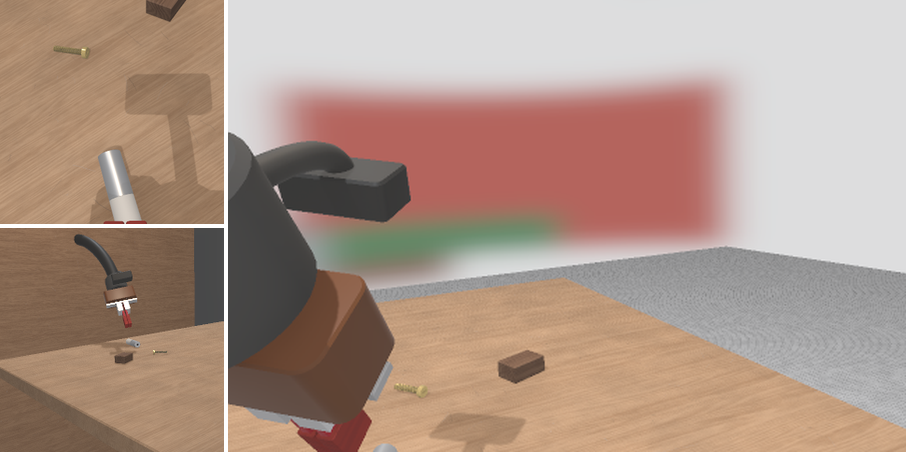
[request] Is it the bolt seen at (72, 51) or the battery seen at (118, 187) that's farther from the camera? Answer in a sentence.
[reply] The bolt sits farther back.
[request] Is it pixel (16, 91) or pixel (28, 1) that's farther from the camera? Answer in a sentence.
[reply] Pixel (28, 1) sits farther back.
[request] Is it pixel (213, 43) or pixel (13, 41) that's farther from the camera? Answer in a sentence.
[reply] Pixel (13, 41) sits farther back.
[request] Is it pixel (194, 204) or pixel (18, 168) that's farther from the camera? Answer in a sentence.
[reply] Pixel (18, 168) sits farther back.
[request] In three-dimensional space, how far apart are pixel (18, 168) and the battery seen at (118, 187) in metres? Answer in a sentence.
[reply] I'd say 0.092 meters.
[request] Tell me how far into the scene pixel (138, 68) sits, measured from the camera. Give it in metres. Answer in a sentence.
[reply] That's 0.232 meters.
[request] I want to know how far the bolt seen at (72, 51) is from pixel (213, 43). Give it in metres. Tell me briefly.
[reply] About 0.134 meters.
